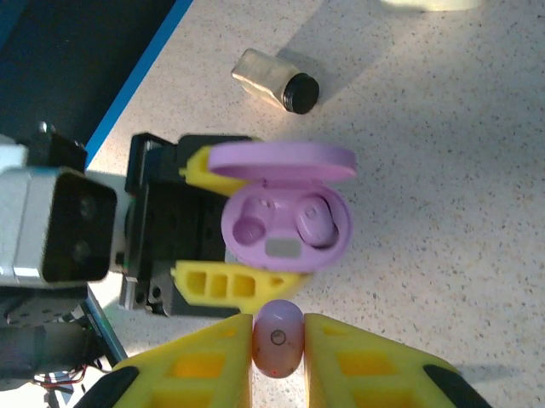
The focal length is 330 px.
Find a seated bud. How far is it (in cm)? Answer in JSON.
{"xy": [313, 223], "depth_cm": 13.9}
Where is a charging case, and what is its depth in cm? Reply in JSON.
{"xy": [285, 225], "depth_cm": 14.6}
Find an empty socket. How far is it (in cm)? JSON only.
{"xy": [249, 228], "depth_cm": 15.5}
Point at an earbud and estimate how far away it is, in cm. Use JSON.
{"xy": [277, 337], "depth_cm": 8.8}
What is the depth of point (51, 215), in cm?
11.1
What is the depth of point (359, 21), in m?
0.379
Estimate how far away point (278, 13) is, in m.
0.452
